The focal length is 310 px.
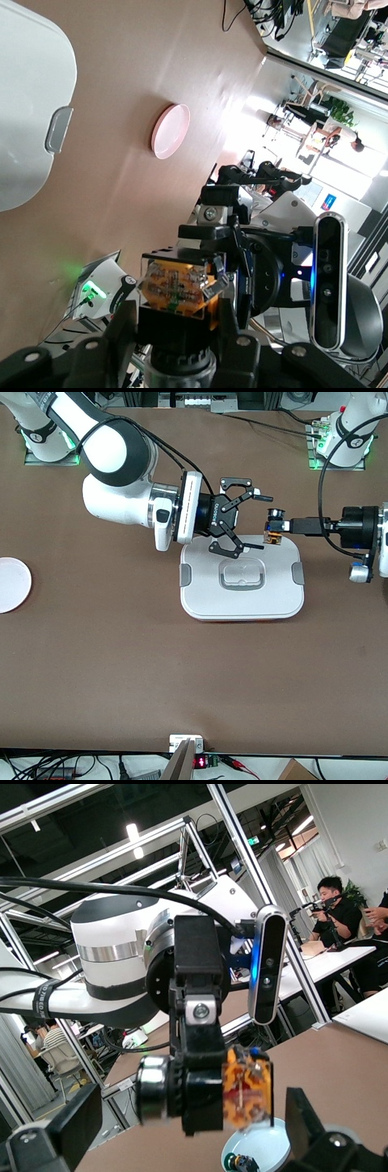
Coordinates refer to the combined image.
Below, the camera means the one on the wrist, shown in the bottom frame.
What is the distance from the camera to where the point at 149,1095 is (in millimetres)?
189

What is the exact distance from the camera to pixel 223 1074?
186 mm

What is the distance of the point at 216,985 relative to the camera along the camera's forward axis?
0.748 ft

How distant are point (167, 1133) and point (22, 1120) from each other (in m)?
0.534

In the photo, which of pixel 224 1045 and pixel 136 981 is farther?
pixel 136 981

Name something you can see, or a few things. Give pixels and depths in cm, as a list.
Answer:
- switch [246, 1095]: 18.4 cm

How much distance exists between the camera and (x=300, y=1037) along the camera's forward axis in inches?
47.82

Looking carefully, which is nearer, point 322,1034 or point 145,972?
point 145,972

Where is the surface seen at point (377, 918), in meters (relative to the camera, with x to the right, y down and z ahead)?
(1.412, -0.457, 2.293)

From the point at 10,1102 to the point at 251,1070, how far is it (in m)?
1.230

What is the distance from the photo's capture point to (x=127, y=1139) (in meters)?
1.141

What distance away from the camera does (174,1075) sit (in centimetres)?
19.1

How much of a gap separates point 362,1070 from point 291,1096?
2.753 ft

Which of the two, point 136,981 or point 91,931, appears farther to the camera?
point 136,981

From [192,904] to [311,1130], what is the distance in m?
0.209

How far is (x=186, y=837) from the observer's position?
1845 millimetres

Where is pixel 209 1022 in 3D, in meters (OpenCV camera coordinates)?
(0.011, 0.029, 0.206)

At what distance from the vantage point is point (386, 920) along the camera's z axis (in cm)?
236.4
